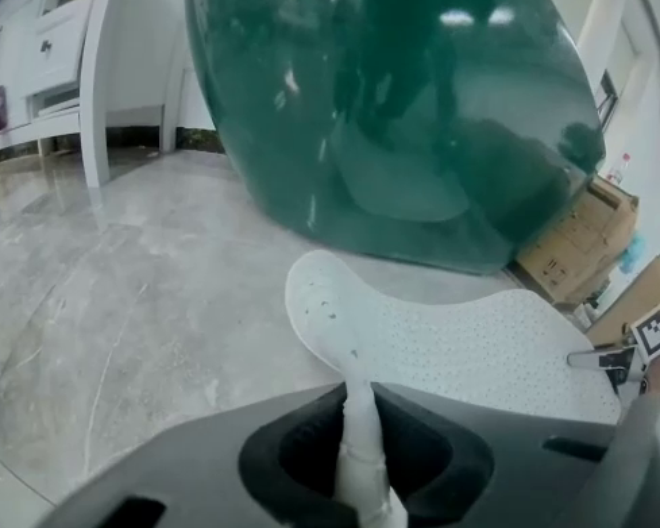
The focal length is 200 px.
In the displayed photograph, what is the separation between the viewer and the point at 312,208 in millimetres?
360

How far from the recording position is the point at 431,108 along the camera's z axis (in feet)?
0.714

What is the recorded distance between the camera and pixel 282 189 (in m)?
0.351

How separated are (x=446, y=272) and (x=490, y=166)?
0.973 feet

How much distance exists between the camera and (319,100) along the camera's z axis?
0.746ft

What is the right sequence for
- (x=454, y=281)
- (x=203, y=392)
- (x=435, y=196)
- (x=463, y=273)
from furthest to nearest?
(x=463, y=273), (x=454, y=281), (x=435, y=196), (x=203, y=392)

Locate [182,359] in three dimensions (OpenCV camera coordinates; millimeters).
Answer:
(-156, 95, 178)

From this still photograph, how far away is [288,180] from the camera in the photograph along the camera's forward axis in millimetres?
332

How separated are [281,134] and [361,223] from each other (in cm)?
19.5

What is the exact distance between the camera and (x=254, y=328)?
0.758ft

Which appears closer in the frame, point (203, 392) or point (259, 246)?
point (203, 392)

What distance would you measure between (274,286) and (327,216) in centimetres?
15.6

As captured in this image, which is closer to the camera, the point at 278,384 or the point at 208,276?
the point at 278,384

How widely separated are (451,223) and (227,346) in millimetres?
434

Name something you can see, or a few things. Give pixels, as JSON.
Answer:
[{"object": "mat", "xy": [493, 345]}]

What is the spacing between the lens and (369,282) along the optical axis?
1.193 feet

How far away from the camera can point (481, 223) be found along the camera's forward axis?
1.229 ft

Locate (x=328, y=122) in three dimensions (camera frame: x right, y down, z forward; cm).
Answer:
(-0.6, -18.9, 24.7)
